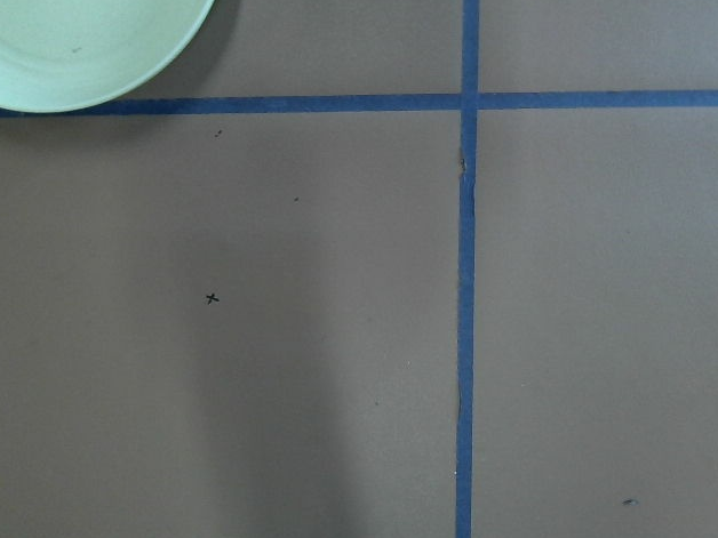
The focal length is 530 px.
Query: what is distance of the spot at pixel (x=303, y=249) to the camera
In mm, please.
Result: 345 mm
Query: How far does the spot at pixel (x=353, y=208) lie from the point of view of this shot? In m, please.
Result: 0.342 m
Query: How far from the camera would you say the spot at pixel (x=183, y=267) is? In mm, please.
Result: 349 mm
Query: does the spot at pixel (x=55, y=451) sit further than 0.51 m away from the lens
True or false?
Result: False
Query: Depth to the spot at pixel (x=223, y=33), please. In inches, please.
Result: 13.2 in
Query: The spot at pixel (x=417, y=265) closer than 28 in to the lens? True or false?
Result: True
